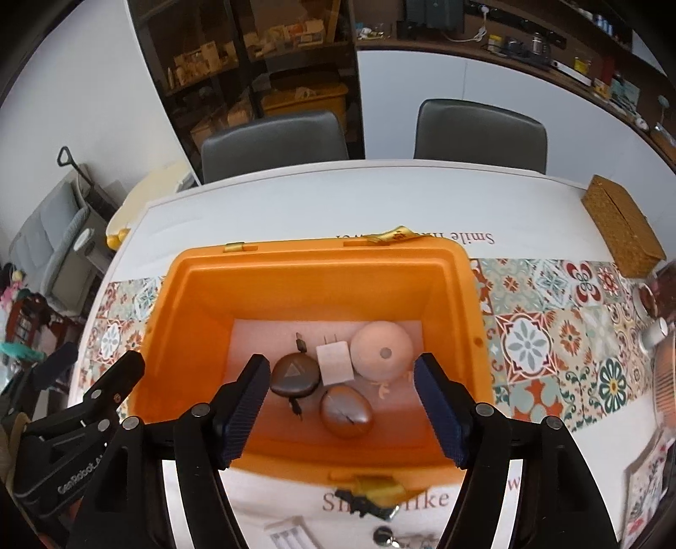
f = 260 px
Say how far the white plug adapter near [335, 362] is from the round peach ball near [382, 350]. I'd say 2.1 inches.
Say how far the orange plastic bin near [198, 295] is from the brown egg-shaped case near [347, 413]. I'd say 8.2 inches.
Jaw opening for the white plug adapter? My estimate is 1.4 inches.
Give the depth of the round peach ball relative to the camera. Around 10.7 inches.
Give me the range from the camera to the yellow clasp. 4.5 inches from the camera.
